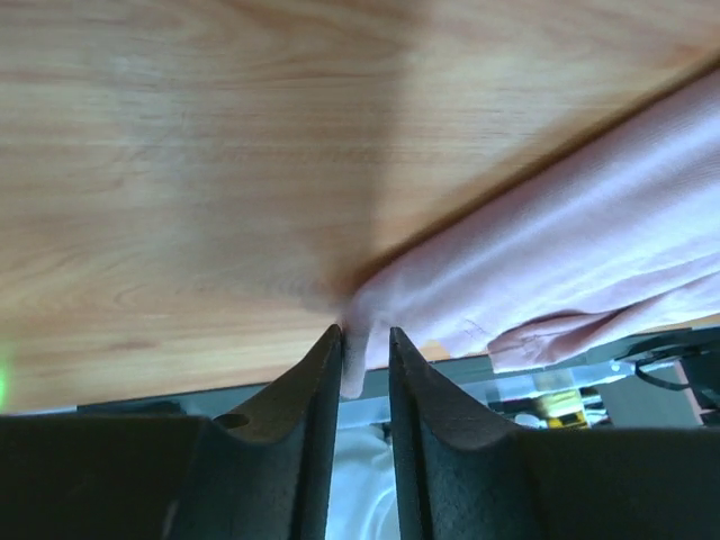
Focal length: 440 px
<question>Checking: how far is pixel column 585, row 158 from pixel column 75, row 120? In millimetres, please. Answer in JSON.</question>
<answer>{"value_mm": 94}</answer>
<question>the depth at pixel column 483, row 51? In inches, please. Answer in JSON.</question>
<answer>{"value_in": 2.5}</answer>
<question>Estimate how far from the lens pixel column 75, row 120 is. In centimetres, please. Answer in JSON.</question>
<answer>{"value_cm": 6.4}</answer>
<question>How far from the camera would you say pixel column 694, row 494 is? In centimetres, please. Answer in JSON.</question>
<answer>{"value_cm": 3.0}</answer>
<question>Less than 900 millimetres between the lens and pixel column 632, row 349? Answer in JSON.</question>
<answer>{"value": true}</answer>
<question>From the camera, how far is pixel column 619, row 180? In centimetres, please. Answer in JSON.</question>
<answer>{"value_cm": 9.6}</answer>
